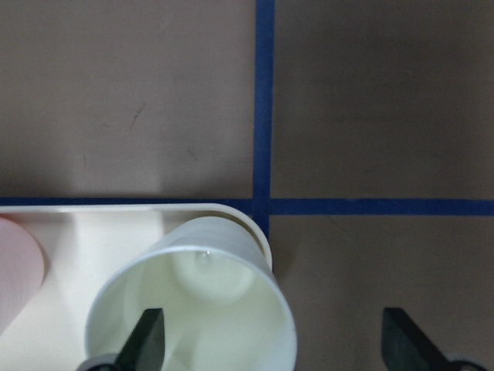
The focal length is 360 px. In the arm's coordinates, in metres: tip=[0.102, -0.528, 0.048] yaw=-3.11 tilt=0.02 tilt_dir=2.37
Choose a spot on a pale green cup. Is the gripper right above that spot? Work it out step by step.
Pale green cup: pixel (194, 302)
Where the gripper would land: (269, 271)
Offset right in the picture ≈ -0.045 m
Offset up in the picture ≈ -0.018 m
Picture right, in the arm's axes = (cos(yaw), sin(yaw)) = (cos(-3.11), sin(-3.11)) = (-1.000, -0.032)
Picture up, in the arm's axes = (-sin(yaw), cos(yaw)) = (0.032, -1.000)
Move = offset right * picture right + offset up * picture up = -0.045 * (-1.000, -0.032) + (-0.018) * (0.032, -1.000) = (0.044, 0.019) m
New position = tip + move = (0.102, -0.528) + (0.044, 0.019) = (0.146, -0.509) m
Length of the move = sqrt(0.044^2 + 0.019^2) = 0.048 m
Lined up (within 0.02 m)? 0.048 >= 0.02, so no
